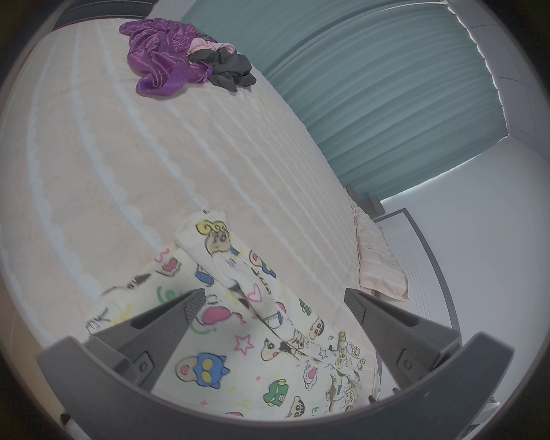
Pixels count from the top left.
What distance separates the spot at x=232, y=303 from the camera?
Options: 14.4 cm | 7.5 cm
14.4 cm
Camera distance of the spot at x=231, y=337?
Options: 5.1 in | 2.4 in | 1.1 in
5.1 in
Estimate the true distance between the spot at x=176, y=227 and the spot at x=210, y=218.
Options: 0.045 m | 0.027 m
0.045 m
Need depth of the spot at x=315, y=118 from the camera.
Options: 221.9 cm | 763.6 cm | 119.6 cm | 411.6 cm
119.6 cm
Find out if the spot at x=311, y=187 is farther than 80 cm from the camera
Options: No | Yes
No
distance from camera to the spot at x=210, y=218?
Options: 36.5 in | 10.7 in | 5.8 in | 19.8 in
5.8 in
